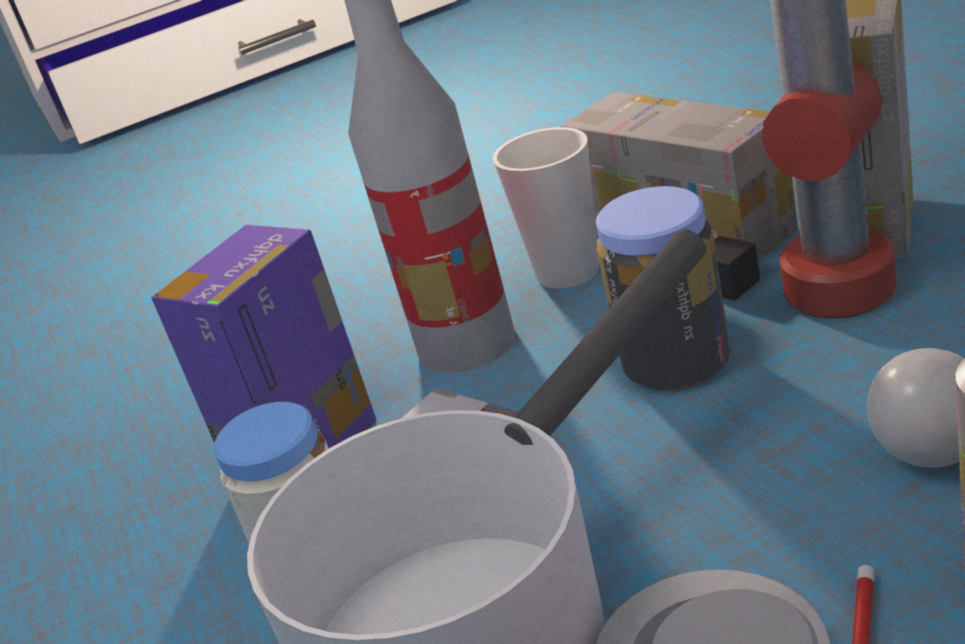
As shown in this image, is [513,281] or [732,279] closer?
[732,279]

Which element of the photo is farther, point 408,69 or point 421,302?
point 421,302

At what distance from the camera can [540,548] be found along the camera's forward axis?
2.321 ft

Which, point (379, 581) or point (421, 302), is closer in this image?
point (379, 581)

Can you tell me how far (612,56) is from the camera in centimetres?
138.3

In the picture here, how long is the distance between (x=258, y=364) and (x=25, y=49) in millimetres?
961

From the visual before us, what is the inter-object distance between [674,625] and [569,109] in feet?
2.901

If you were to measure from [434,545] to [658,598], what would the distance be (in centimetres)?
15.9

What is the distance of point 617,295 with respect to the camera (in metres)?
0.788

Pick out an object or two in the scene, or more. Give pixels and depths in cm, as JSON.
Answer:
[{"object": "jar", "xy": [692, 309], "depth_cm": 77.9}, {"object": "pot", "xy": [451, 514], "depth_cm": 72.0}]

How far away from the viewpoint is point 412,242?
0.842m

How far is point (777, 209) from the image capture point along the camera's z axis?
0.929 meters

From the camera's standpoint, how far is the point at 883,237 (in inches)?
33.43

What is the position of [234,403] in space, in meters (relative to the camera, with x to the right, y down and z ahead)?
(-0.157, 0.051, 0.776)

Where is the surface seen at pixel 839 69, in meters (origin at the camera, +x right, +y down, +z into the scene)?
(0.223, -0.158, 0.764)

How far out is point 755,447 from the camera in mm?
745

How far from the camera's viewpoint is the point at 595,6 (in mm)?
1550

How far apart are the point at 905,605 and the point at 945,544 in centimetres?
4.9
